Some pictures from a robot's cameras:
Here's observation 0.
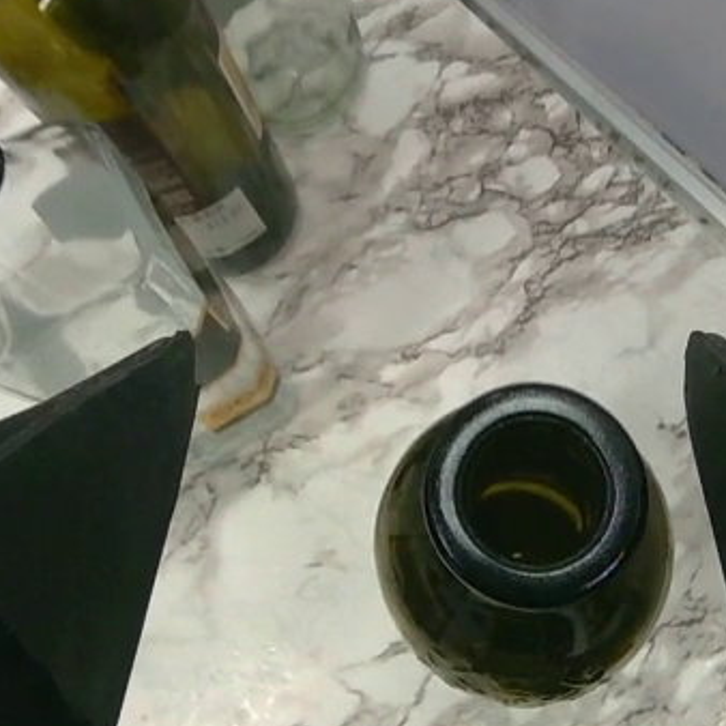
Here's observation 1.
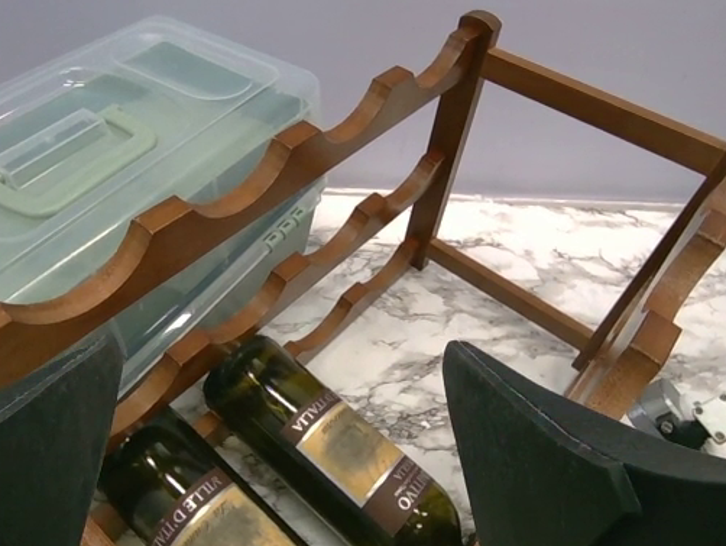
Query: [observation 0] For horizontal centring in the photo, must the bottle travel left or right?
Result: right
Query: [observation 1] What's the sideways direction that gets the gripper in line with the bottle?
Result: left
